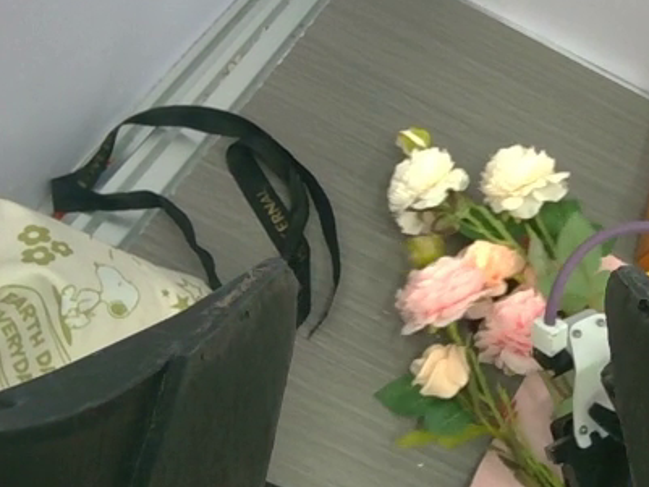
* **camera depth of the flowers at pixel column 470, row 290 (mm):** 514
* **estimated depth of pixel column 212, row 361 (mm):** 105
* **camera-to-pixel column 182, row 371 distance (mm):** 95
